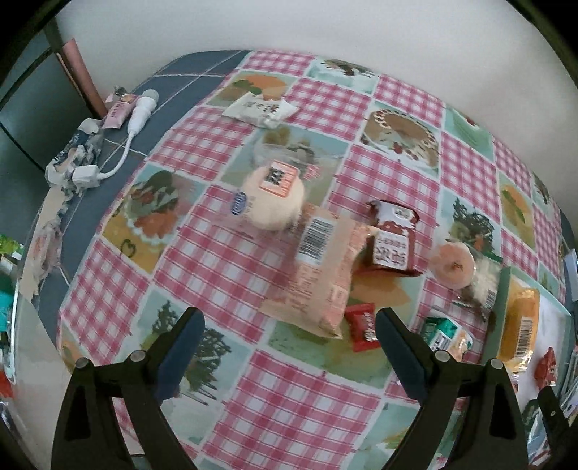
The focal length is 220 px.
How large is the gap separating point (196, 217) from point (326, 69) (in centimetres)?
32.8

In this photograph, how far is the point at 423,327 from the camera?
16.5 centimetres

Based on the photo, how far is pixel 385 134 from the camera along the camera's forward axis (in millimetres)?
253

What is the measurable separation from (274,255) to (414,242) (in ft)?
0.420

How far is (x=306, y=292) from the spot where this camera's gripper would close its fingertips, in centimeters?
2.5

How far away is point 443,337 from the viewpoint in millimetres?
144

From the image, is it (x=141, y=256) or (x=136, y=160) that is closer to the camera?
(x=141, y=256)

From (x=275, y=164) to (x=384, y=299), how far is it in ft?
0.499

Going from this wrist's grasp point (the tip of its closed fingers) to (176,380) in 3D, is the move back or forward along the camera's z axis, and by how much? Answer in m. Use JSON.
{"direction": "back", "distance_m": 0.062}

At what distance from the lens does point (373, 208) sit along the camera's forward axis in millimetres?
199

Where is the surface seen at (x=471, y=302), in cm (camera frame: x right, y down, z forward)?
(19.0, 5.6, 16.7)

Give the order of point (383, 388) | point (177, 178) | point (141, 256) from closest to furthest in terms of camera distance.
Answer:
point (383, 388) < point (141, 256) < point (177, 178)

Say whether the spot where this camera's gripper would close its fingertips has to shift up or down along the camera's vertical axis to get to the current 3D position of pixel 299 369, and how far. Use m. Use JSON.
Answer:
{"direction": "down", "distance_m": 0.066}

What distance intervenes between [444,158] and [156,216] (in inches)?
15.13

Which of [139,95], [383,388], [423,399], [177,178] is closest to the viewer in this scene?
[423,399]

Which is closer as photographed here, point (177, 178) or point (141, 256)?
point (141, 256)

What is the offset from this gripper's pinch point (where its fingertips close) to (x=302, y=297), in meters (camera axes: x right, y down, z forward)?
(0.010, -0.001, 0.021)

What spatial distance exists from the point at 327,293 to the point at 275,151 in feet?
0.580

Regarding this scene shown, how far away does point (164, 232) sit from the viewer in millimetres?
211

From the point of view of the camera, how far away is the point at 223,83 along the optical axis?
0.307m

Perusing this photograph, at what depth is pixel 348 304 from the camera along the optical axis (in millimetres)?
183

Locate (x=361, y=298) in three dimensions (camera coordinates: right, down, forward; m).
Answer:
(0.064, 0.044, 0.185)

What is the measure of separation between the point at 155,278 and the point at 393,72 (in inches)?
20.15

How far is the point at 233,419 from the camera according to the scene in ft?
0.486

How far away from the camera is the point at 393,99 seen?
271 millimetres

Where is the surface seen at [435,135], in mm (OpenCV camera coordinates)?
(225, -173, 253)

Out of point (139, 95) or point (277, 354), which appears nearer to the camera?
point (277, 354)
